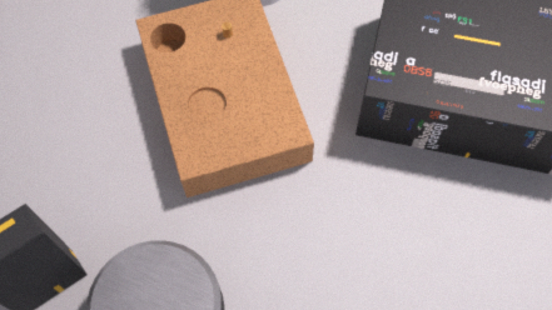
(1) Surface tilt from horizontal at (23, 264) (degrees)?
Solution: About 90 degrees.
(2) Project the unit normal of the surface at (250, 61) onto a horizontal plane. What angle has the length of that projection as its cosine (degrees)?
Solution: About 90 degrees.
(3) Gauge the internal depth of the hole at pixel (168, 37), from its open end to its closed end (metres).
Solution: About 0.02 meters.
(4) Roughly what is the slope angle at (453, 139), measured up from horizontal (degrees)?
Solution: About 90 degrees.
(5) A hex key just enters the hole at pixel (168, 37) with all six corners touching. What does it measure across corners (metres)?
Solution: About 0.03 meters.
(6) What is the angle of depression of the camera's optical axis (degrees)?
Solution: About 64 degrees.
